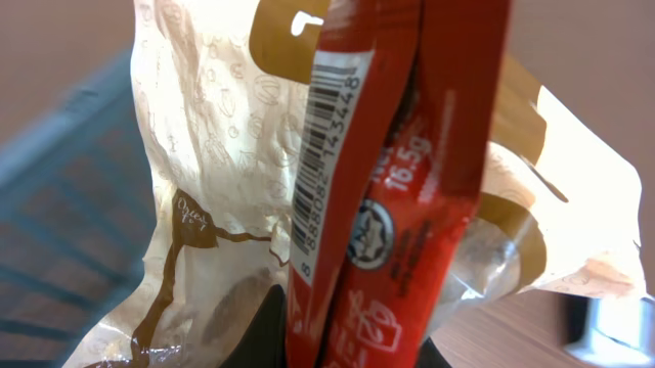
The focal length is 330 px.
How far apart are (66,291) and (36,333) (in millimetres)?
41

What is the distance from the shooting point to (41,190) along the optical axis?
24.5 cm

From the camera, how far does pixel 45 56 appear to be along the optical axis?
0.31 metres

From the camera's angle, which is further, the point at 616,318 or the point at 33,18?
the point at 616,318

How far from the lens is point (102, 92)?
263 millimetres

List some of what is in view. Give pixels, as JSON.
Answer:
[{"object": "white barcode strip", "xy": [326, 153]}, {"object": "red packet", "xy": [410, 184]}]

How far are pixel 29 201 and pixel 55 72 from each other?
0.15 meters

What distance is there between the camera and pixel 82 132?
0.25m

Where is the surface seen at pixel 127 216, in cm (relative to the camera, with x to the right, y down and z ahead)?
(-21.7, 3.3, 35.6)

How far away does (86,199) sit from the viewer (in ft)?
0.96

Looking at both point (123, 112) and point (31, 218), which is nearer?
point (31, 218)

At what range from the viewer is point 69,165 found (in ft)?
0.84

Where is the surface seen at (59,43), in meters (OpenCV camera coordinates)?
(-0.255, -0.135, 0.312)

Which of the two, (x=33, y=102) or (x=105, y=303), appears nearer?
(x=33, y=102)

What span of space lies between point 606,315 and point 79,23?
781mm

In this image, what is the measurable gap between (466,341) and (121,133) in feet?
1.77

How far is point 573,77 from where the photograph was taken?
0.39m

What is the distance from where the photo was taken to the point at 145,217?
389mm
